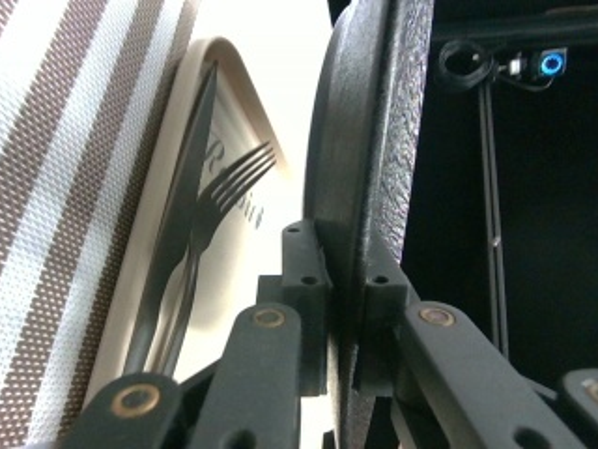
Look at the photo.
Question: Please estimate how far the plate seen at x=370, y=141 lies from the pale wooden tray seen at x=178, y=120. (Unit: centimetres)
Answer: approx. 10.6 cm

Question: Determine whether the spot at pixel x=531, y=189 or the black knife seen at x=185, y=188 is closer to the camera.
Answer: the black knife seen at x=185, y=188

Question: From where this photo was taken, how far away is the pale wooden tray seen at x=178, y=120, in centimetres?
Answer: approx. 15.9 cm

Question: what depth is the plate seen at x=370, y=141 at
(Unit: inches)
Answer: approx. 3.0 in

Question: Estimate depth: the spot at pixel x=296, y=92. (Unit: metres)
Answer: approx. 0.376 m

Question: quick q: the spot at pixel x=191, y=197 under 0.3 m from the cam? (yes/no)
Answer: yes

